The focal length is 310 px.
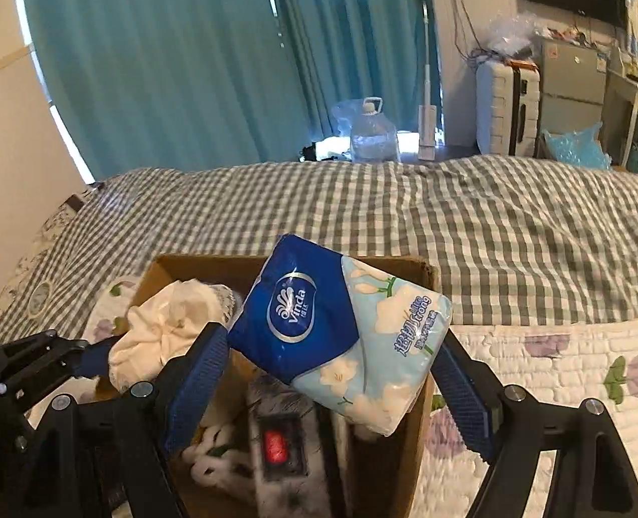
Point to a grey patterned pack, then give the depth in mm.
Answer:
(289, 470), 137 mm

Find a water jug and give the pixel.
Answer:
(371,135)

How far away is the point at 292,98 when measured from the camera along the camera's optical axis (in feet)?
5.660

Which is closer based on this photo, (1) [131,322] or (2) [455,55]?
(1) [131,322]

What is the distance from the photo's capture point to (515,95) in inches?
43.41

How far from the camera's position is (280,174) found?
18.97 inches

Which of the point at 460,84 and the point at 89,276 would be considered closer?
the point at 89,276

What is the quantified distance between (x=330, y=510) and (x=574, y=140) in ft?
4.972

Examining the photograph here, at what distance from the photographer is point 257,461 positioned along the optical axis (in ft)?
0.469

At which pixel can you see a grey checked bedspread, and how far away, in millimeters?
[504, 230], 283 millimeters

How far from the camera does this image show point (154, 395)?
71 mm

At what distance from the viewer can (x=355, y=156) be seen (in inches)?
60.45

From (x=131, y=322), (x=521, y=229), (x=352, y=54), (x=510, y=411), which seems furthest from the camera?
(x=352, y=54)

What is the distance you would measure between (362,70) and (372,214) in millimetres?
1755

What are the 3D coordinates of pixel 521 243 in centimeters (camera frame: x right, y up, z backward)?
(20.8, 1.4, -26.9)

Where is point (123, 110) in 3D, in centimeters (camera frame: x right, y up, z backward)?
(-63.9, 46.9, -76.9)

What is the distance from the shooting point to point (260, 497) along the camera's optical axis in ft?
0.424

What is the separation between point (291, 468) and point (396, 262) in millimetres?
132

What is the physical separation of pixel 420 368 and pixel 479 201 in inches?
11.20

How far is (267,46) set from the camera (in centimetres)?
140.4

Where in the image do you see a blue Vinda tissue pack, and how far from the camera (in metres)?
(329,325), 0.103 metres
